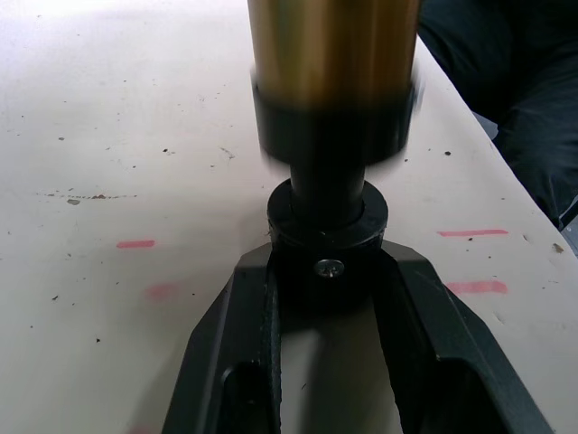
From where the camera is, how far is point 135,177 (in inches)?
5.17

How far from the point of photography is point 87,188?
128mm

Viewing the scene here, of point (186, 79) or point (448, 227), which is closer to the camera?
point (448, 227)

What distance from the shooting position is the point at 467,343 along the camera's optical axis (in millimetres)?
61

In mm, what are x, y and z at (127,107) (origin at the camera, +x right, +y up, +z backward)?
(-73, 50, -163)

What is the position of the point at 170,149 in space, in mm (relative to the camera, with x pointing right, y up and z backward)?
(-47, 26, -143)

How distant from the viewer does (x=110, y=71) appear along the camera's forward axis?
184 mm

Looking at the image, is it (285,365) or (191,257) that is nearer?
(285,365)

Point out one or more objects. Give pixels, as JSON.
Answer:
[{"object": "gold cylinder", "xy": [334, 63]}]

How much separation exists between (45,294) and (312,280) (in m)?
0.076

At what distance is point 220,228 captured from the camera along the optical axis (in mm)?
115

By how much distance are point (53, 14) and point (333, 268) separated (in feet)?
0.842

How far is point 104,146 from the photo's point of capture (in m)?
0.144

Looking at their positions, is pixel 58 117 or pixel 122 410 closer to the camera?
pixel 122 410

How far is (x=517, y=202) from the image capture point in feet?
0.412

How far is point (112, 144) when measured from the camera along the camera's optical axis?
0.145 m

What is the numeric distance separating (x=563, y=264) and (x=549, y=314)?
20mm

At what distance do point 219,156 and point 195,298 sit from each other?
0.203ft
